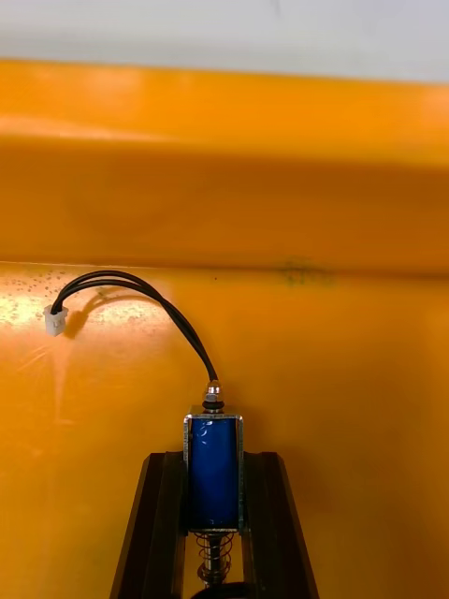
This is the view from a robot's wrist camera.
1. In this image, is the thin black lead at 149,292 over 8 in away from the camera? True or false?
false
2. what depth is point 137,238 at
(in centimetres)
9.8 cm
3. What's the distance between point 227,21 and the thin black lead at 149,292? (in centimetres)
11.2 cm
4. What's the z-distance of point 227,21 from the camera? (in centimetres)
14.2 cm
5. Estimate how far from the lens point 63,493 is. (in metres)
0.109 m
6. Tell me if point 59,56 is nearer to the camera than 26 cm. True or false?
true
